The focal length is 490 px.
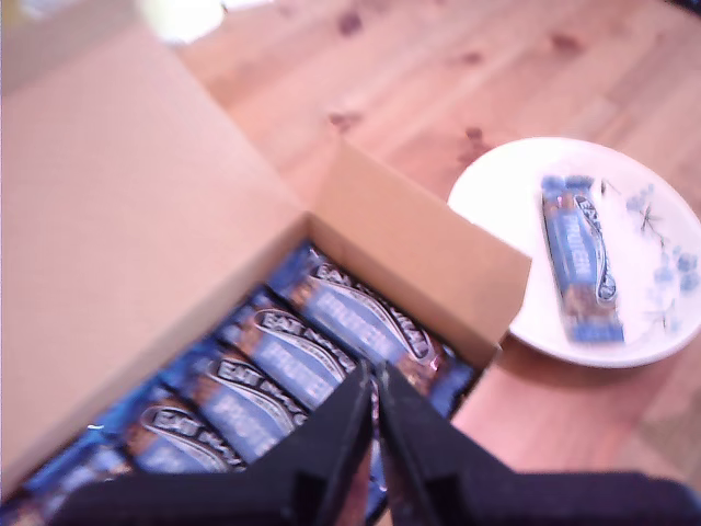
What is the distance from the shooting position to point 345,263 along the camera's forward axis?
13.25 inches

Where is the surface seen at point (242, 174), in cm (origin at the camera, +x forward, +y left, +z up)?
(31.2, 7.3, 5.9)

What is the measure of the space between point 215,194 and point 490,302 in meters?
0.17

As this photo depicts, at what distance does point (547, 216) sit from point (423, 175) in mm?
120

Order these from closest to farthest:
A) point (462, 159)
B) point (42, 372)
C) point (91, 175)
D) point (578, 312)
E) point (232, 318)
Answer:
1. point (42, 372)
2. point (91, 175)
3. point (232, 318)
4. point (578, 312)
5. point (462, 159)

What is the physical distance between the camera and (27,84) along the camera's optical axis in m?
0.27

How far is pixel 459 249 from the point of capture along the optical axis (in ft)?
0.93

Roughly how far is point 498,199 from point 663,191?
130mm

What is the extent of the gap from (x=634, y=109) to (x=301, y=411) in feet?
1.61

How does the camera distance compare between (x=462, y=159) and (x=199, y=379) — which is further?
(x=462, y=159)

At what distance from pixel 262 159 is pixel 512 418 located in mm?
243

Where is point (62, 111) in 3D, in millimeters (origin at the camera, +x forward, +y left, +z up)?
(279, 166, 89)

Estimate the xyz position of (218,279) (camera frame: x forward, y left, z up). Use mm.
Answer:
(289, 81, -6)

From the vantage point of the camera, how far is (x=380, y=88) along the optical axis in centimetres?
55.1

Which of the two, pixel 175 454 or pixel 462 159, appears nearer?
pixel 175 454

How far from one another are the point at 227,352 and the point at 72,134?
0.497 feet

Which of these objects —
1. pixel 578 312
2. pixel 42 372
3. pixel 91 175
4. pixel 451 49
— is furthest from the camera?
pixel 451 49

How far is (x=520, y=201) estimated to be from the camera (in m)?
0.43

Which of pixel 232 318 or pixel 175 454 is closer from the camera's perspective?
pixel 175 454

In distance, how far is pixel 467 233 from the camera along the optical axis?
0.917 ft

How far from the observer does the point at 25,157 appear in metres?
0.27

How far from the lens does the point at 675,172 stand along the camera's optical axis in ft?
1.59

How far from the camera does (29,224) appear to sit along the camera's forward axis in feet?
0.86
